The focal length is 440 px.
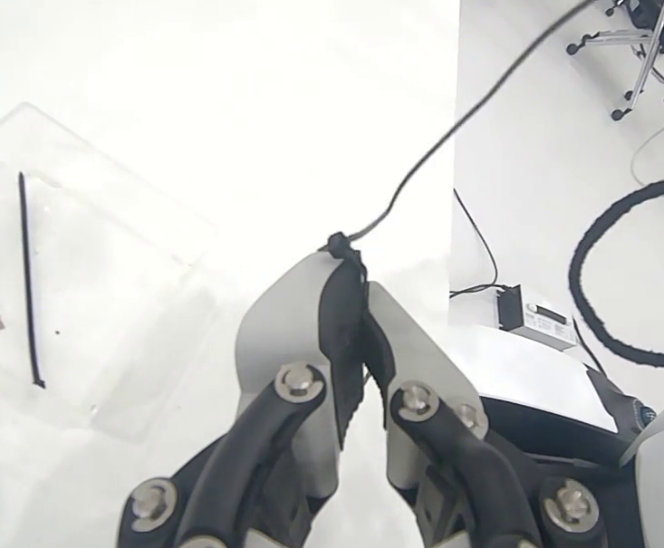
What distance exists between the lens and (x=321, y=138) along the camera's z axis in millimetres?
313

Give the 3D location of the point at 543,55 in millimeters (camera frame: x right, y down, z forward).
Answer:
(1097, -1137, 2172)

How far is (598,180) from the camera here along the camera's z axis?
76.68 inches

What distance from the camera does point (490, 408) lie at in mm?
667

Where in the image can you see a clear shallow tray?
(130, 233)

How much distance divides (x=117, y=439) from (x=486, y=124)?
1.78m

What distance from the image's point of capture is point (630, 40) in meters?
2.44

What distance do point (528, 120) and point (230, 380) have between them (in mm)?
2009

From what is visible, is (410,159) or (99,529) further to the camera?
(410,159)

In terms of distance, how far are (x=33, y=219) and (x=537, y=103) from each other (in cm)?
219.4

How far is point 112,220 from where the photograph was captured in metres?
0.22

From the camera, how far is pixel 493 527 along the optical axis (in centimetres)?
6.3

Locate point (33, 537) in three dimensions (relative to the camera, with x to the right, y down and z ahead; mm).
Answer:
(-113, 99, 161)

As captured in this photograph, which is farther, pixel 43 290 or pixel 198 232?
pixel 198 232

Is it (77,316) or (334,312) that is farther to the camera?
(77,316)

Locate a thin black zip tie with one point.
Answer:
(27,276)

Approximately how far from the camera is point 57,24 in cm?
24.4

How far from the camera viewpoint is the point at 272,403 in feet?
0.28

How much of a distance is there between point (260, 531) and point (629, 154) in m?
2.78
